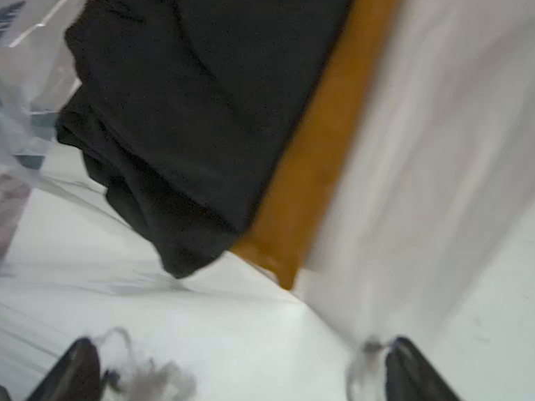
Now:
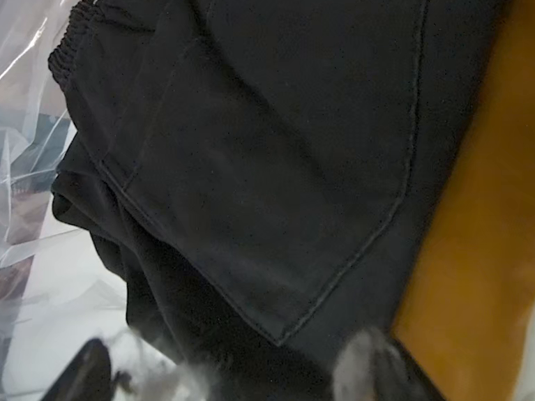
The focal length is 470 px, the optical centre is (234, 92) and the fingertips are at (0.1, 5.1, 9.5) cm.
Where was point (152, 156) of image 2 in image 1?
[135, 102]
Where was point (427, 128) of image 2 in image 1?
[293, 92]
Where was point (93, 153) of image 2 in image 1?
[92, 100]
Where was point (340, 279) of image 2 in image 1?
[241, 171]
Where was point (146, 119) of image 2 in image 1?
[133, 79]
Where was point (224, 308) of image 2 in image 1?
[171, 191]
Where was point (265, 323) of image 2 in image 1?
[195, 197]
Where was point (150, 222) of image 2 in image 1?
[128, 144]
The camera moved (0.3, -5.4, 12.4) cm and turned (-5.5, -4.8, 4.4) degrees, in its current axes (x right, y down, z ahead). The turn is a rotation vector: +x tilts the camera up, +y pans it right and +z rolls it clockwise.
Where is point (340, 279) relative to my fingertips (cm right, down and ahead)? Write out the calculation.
In image 1: (241, 171)
Lens distortion: small
With the camera's turn undone = (241, 171) rotated by (5.5, 4.8, -4.4) degrees = (285, 123)
Shift in y = 123 - 279 = -156 px
Pixels from centre = 123 - 92 = 31 px
Depth = (focal length * move down - pixels from centre * move ahead) / shift = (470 * (-5.4) - 31 * 12.4) / (-156) = (-2538 - 384.4) / (-156) = -2922.4 / (-156) = 18.7 cm
Right of the camera: about 4.2 cm
Down from the camera: about 6.9 cm
Offset = (right, down, depth) - fingertips = (4.2, 6.9, 18.7) - (0.1, 5.1, 9.5) = (4.1, 1.8, 9.2) cm
Is that point where the fingertips would close? no
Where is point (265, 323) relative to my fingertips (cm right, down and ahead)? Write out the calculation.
In image 1: (195, 197)
Lens distortion: small
With the camera's turn undone = (195, 197) rotated by (5.5, 4.8, -4.4) degrees = (241, 151)
Shift in y = 151 - 323 = -172 px
Pixels from centre = 151 - 92 = 59 px
Depth = (focal length * move down - pixels from centre * move ahead) / shift = (470 * (-5.4) - 59 * 12.4) / (-172) = (-2538 - 731.6) / (-172) = -3269.6 / (-172) = 19.0 cm
Right of the camera: about 1.2 cm
Down from the camera: about 8.7 cm
Offset = (right, down, depth) - fingertips = (1.2, 8.7, 19.0) - (0.1, 5.1, 9.5) = (1.1, 3.6, 9.5) cm
Is that point where the fingertips would close? no
